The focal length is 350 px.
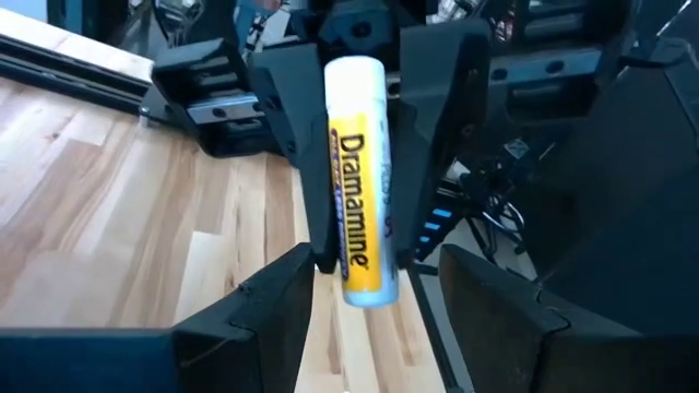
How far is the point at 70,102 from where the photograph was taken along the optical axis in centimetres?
49.0

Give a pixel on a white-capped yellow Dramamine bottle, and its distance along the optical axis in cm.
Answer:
[357, 179], 10.7 cm

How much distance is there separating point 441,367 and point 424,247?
0.400m

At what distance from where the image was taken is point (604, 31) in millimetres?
137

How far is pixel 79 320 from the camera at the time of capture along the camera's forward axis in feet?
1.007

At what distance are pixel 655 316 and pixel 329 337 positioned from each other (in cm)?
201.3

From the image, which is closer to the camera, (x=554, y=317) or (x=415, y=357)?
(x=554, y=317)

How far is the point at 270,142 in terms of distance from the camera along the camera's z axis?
0.186m

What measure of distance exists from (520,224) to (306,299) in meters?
2.721

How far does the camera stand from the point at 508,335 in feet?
0.230

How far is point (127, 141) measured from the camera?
0.485m

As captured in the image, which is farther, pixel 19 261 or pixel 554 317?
pixel 19 261

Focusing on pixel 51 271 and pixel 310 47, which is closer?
pixel 310 47

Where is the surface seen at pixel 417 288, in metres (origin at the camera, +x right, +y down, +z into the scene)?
(0.099, 0.134, 0.530)

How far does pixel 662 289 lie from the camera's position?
1.676 metres

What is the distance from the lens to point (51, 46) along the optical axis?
55.1 centimetres

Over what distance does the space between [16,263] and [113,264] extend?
0.073 m

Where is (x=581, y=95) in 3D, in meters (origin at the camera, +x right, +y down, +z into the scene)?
(0.094, -0.043, 0.144)
